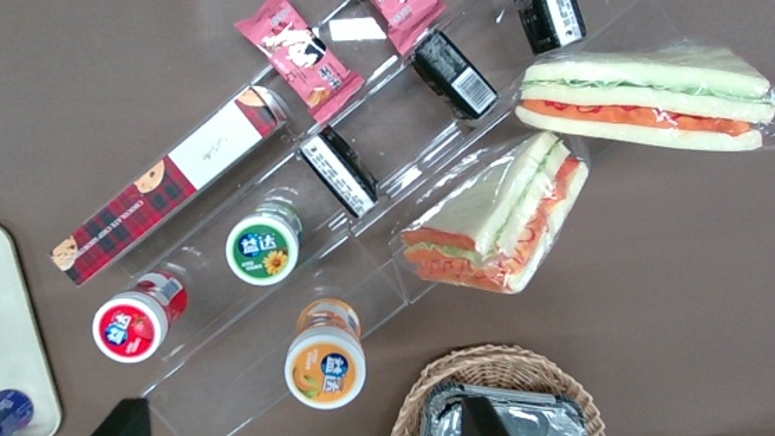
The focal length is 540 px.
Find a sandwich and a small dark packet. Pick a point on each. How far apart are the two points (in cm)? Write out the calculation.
Sandwich: pixel (487, 238), depth ≈ 32.2 cm
Small dark packet: pixel (444, 68), depth ≈ 41.3 cm
Offset in the image plane ≈ 12.8 cm
Depth offset = 41.3 − 32.2 = 9.1 cm
Straight-line distance = √(offset in the image plane² + depth offset²) = √(12.8² + 9.1²) = 15.7 cm
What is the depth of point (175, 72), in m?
0.553
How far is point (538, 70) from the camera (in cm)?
38.0
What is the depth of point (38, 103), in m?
0.561
